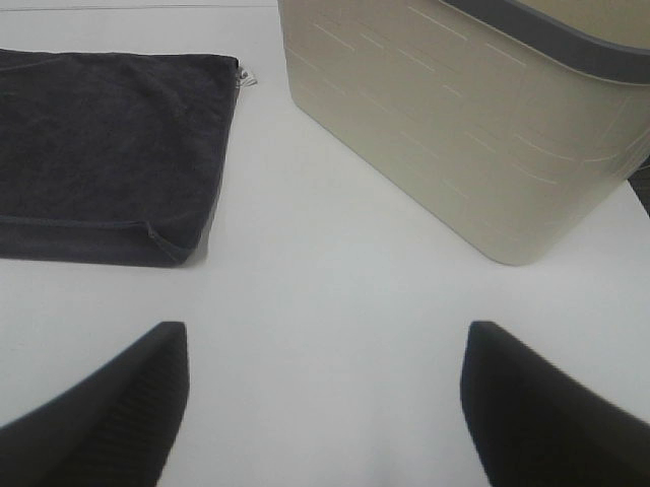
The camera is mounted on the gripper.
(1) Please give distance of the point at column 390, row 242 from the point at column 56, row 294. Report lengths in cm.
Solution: 27.4 cm.
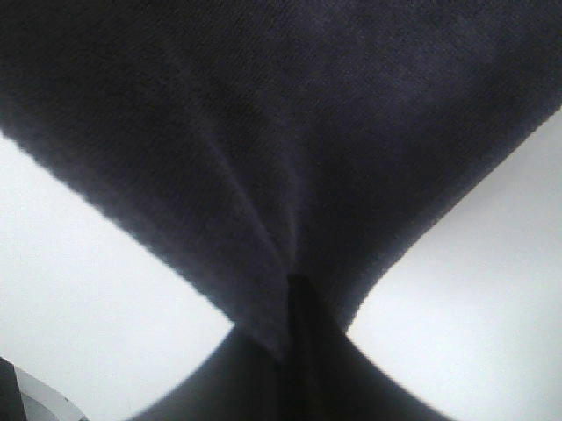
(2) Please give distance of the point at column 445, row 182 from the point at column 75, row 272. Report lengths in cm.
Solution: 18.1 cm.
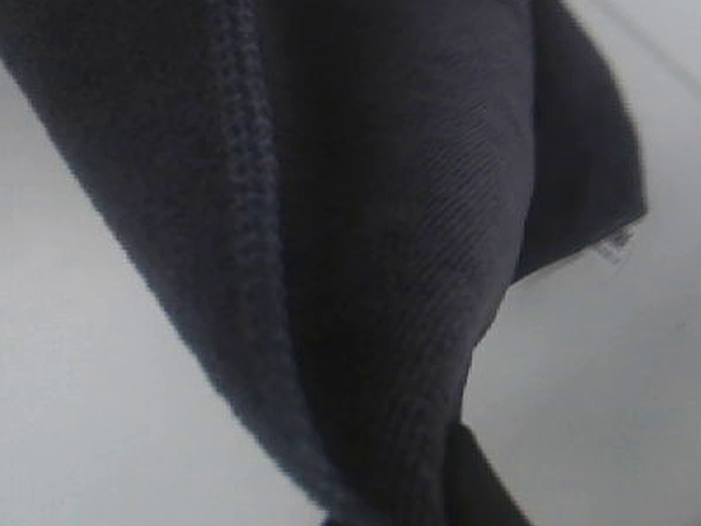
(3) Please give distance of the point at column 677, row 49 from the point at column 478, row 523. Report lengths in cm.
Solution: 35.4 cm.
